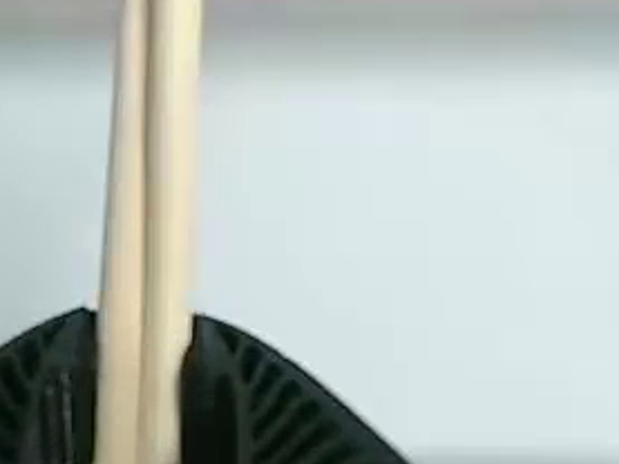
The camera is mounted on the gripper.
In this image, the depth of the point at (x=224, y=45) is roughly 16.0 in.
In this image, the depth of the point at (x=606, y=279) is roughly 18.4 in.
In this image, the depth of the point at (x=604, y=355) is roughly 19.2 in.
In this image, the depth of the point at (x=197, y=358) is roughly 4.6 in.
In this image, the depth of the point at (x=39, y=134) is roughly 16.8 in.
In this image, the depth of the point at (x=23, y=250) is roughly 18.0 in.
